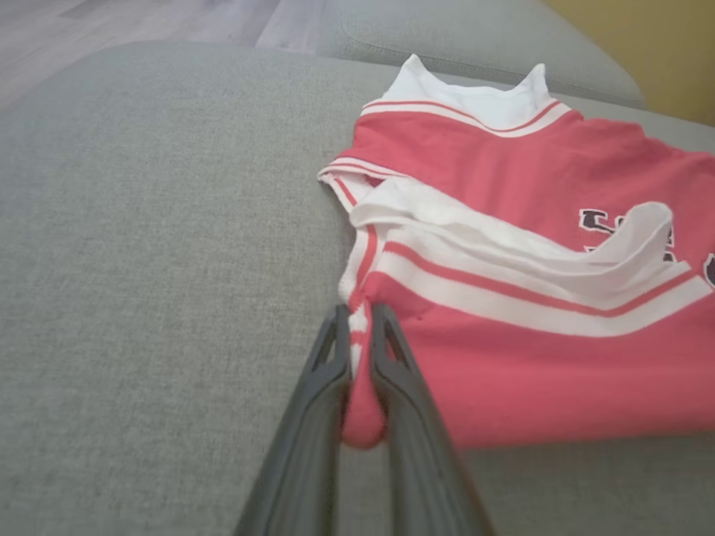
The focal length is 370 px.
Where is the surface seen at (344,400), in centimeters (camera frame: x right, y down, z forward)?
(-0.3, 2.7, 7.6)

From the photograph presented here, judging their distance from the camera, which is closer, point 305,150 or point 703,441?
point 703,441

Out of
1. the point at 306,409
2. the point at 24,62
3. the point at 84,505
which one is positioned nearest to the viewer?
the point at 306,409

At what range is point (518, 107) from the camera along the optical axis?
283mm

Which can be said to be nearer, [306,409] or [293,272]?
[306,409]

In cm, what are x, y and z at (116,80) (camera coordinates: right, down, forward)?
(-19.8, -15.5, 28.6)

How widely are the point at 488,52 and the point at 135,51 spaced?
1.620ft

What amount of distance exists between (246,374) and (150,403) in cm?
3.4

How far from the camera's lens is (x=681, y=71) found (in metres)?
0.574

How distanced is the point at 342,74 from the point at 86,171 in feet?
0.782

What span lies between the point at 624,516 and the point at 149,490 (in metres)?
0.173

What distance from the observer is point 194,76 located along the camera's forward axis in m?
0.300

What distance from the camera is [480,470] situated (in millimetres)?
137

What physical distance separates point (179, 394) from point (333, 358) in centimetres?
8.1

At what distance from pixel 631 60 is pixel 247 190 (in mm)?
844

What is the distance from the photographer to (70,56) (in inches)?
42.23

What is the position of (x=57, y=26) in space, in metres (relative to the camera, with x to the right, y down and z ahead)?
(-1.078, -0.869, 1.215)

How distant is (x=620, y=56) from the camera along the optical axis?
2.313 ft

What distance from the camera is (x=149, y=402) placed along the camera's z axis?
0.129 m

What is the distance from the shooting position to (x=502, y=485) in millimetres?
135

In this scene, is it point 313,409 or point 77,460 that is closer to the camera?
point 313,409

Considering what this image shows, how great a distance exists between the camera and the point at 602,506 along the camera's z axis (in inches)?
5.41

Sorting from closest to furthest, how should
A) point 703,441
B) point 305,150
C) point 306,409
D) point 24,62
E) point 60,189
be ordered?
point 306,409 < point 703,441 < point 60,189 < point 305,150 < point 24,62
